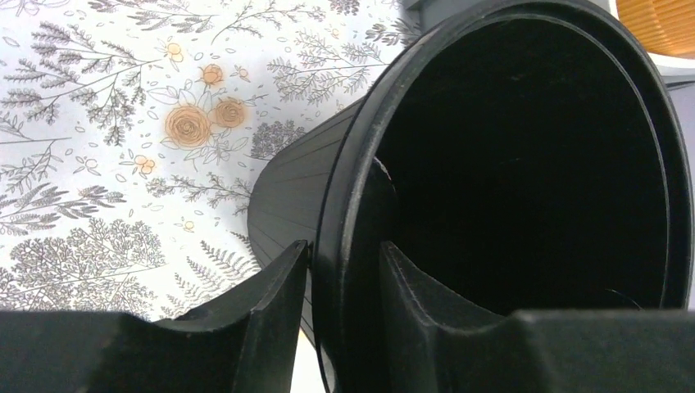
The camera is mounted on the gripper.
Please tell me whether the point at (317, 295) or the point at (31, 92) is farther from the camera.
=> The point at (31, 92).
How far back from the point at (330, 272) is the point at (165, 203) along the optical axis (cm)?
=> 21.1 cm.
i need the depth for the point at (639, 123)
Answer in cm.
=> 20.5 cm.
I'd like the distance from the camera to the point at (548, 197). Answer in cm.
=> 26.3 cm.
